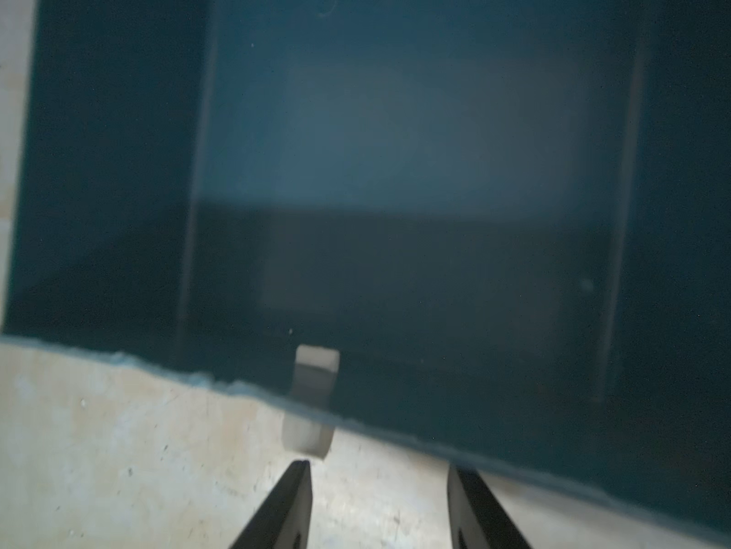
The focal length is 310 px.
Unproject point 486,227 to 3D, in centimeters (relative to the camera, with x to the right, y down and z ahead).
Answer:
(4.4, -1.5, 10.8)

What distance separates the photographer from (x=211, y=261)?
0.474 feet

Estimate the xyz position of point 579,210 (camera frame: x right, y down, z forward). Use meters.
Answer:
(0.072, -0.020, 0.100)

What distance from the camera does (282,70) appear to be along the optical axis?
0.135 metres

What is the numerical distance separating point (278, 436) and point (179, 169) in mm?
117

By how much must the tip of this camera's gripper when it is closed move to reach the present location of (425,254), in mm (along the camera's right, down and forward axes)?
(17, -61, 21)

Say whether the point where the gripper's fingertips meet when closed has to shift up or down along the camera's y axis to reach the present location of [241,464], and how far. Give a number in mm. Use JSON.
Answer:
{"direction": "down", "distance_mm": 25}

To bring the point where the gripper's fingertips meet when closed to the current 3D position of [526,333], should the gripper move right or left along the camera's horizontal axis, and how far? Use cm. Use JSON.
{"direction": "right", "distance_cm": 5.0}

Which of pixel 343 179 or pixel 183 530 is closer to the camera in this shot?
pixel 343 179

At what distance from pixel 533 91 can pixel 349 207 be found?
0.075m

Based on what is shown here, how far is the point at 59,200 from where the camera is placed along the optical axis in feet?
0.358

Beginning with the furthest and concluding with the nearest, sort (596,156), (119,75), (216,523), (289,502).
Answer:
1. (216,523)
2. (119,75)
3. (596,156)
4. (289,502)

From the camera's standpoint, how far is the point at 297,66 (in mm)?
133

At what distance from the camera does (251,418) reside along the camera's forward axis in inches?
5.42

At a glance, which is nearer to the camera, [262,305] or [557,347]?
[557,347]

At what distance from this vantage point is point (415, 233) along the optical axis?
115 millimetres

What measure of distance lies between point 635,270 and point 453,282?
0.056 m

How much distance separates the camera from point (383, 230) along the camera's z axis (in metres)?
0.119

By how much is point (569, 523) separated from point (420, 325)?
79 millimetres

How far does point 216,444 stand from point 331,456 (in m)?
0.057

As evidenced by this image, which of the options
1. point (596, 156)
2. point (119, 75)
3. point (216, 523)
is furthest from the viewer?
point (216, 523)

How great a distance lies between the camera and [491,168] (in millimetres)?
108

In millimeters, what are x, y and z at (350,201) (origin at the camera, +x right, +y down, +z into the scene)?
(-5, -26, 123)

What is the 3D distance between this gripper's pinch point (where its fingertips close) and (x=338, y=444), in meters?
0.037

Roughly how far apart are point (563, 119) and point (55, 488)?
293 millimetres

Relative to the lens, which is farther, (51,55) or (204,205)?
(204,205)

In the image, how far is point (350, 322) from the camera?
0.403 feet
